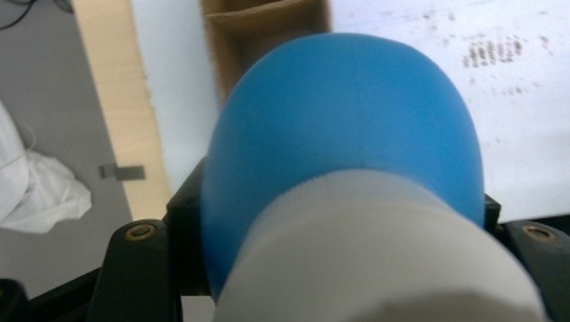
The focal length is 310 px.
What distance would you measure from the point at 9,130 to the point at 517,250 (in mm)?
1545

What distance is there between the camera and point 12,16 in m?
1.09

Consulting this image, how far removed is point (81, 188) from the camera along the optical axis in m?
1.19

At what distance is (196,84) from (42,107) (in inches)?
41.14

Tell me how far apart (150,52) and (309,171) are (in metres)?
0.42

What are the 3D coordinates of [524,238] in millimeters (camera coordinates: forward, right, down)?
(79, 62, 20)

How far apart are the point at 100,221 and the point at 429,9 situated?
129.7 centimetres

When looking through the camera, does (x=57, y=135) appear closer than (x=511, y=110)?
No

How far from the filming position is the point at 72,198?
1200mm

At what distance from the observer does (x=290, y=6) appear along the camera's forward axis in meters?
0.25

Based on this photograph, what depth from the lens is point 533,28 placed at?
1.280 ft

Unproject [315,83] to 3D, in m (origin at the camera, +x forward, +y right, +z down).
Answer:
(0.081, 0.008, -0.020)

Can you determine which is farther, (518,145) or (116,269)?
(518,145)

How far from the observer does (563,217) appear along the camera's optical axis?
459mm

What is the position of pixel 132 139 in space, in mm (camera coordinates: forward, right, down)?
(462, -225, -32)

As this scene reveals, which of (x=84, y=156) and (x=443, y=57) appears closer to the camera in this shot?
(x=443, y=57)

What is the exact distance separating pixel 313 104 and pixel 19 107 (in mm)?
1457

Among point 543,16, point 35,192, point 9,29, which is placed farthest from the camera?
point 35,192

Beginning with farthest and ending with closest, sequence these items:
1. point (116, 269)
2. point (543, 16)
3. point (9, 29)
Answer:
point (9, 29) > point (543, 16) > point (116, 269)

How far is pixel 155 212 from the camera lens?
0.49m

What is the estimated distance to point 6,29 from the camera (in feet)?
3.56

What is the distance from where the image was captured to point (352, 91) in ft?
0.26

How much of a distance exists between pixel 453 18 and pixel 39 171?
55.33 inches
